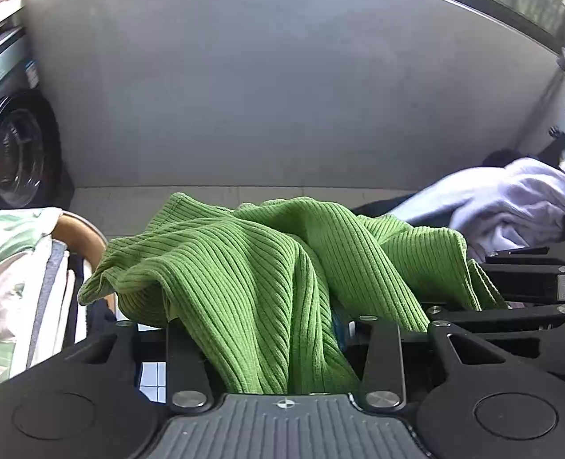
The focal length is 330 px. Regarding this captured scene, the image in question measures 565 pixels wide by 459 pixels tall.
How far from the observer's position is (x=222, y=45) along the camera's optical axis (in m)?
0.843

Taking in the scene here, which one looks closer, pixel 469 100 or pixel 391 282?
pixel 391 282

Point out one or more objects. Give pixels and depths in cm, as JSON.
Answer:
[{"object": "green sweater", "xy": [265, 286], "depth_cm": 10.3}, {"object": "grey wall", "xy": [283, 86], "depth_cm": 97.1}]

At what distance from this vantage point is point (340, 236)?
12.3cm

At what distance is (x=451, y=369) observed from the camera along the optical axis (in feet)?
0.214

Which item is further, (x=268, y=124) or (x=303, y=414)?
(x=268, y=124)

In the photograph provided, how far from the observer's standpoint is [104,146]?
3.587 feet

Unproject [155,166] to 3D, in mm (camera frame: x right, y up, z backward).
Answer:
(-490, 243, -1193)

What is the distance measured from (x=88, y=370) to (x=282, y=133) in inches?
44.11

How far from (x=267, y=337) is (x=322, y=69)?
38.99 inches

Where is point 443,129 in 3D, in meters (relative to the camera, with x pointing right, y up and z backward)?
(0.612, 0.379, -1.109)

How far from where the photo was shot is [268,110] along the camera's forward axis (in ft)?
3.416

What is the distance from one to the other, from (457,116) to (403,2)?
0.502m

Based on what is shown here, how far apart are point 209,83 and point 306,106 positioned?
326 millimetres

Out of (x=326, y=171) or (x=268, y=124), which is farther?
(x=326, y=171)

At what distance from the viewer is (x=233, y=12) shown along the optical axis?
76.3 centimetres

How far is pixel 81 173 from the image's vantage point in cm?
118.4

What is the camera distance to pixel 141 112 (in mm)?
998
